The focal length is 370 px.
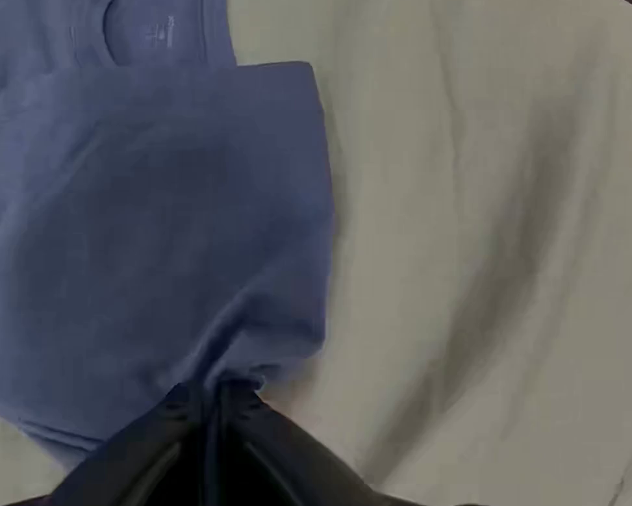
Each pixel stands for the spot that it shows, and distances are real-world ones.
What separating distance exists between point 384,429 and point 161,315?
9.2 cm

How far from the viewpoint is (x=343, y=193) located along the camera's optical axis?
0.482 ft

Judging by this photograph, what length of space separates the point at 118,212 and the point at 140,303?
0.039 meters

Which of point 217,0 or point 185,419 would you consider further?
point 217,0

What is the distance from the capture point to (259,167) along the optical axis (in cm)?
14.0

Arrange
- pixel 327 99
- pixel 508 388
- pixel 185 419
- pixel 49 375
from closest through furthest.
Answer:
1. pixel 185 419
2. pixel 49 375
3. pixel 508 388
4. pixel 327 99

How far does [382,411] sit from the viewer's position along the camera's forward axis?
0.129 metres

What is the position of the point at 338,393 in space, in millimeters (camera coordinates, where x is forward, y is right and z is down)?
(129, 10, 50)

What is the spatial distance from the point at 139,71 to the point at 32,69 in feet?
0.245

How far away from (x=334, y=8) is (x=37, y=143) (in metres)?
0.170

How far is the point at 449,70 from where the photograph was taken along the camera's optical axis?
0.553ft

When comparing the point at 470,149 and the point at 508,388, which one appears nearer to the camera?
the point at 508,388

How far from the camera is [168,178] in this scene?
136 millimetres

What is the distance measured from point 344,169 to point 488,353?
93mm

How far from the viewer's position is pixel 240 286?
0.412ft

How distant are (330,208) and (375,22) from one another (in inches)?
4.43

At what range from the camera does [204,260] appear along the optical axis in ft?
0.423

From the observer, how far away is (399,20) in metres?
0.175

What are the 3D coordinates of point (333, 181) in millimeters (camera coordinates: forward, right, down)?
(148, 8, -28)

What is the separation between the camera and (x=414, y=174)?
0.498ft

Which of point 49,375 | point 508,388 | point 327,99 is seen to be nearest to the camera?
point 49,375

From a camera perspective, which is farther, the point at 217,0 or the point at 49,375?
the point at 217,0

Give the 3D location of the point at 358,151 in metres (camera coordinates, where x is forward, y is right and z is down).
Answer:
(0.152, 0.019, -0.042)
